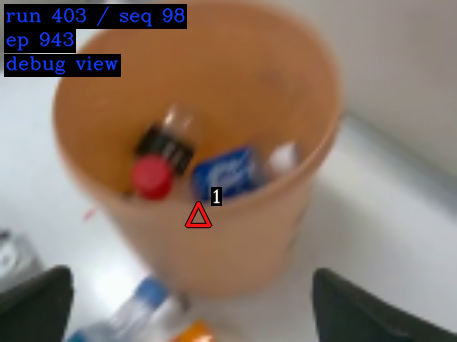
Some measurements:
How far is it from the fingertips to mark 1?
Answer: approx. 0.139m
